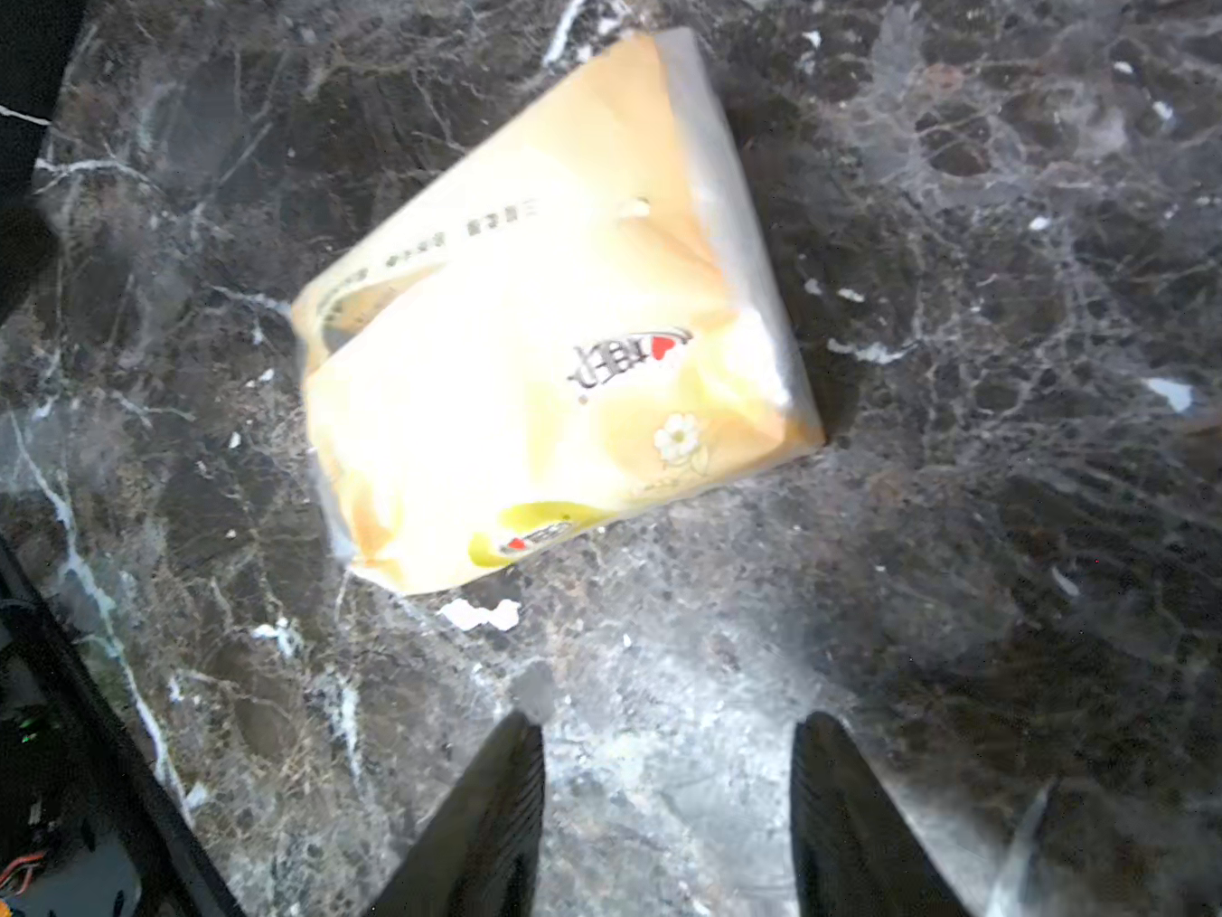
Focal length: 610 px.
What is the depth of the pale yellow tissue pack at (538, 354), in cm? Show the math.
Actual size ≈ 8.0 cm
Edges: (464, 159), (602, 522)
Size in pixels = √((602 - 464)² + (522 - 159)²) = 388 px
Depth = focal length · actual size / size in pixels = 610 · 8.0 / 388 = 12.6 cm
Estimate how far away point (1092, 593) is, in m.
0.120
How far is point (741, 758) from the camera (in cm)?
14.6
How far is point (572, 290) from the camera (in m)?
0.120
